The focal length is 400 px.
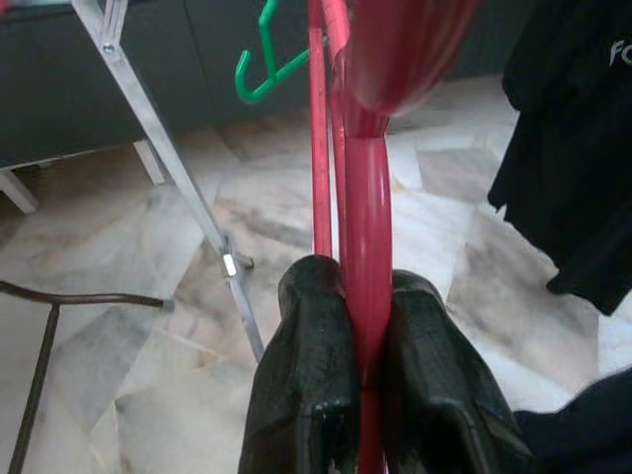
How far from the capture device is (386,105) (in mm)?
64

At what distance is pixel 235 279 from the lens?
65.2 centimetres

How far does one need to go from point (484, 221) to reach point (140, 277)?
0.906m

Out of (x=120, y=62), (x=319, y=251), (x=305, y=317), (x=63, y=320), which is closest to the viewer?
(x=305, y=317)

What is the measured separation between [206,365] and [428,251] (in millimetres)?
592

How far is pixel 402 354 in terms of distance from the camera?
0.208ft

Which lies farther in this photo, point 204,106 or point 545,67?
point 204,106

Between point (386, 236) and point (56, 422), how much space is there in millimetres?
978

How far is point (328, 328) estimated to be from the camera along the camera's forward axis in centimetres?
6.5

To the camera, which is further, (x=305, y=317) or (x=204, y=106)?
(x=204, y=106)

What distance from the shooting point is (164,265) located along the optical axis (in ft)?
3.395

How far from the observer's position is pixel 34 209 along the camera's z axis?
1.191 m

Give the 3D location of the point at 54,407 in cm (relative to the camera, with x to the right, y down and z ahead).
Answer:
(-54.0, 34.9, 81.7)

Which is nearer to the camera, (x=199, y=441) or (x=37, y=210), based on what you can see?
(x=199, y=441)

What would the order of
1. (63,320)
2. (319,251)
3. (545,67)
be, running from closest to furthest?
(319,251) → (545,67) → (63,320)

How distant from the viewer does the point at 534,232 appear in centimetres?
88.1

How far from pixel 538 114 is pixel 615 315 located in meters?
0.489

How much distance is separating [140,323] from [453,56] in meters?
0.997

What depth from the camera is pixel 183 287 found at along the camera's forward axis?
990mm

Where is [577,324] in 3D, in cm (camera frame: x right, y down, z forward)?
(56.5, 19.3, 87.7)

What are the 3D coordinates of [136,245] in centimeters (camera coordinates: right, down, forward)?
(-49.2, 2.4, 108.3)

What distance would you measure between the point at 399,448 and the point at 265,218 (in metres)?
1.079

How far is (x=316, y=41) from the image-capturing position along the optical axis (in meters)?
0.177
